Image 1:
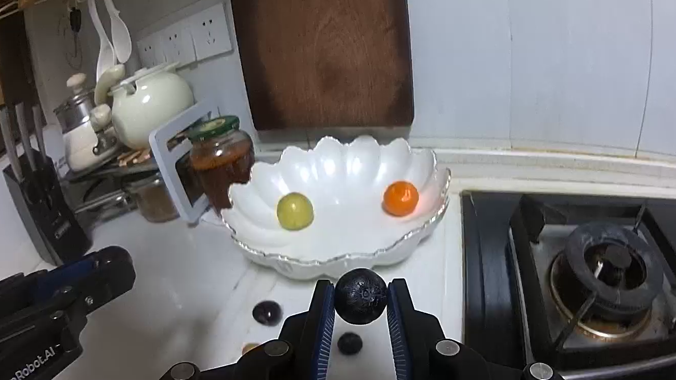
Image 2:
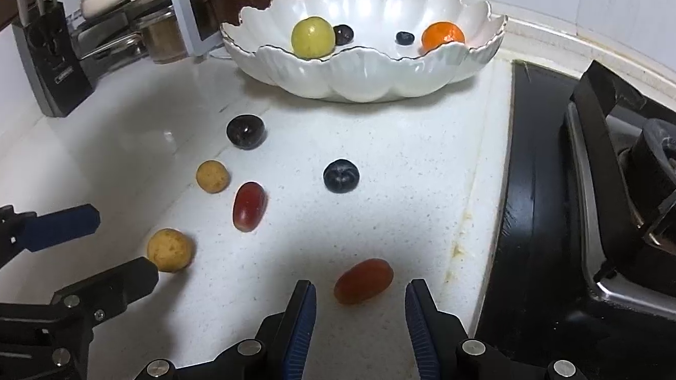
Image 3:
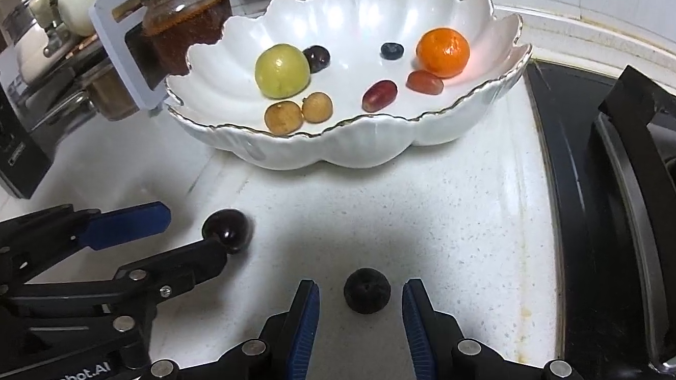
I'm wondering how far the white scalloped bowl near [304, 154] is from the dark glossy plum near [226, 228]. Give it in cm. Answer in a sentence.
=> The white scalloped bowl near [304, 154] lies at a distance from the dark glossy plum near [226, 228] of about 6.1 cm.
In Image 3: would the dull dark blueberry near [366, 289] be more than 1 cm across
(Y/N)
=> Y
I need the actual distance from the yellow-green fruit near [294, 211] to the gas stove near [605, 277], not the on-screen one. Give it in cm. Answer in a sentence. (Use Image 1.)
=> The yellow-green fruit near [294, 211] and the gas stove near [605, 277] sit about 35.8 cm from each other.
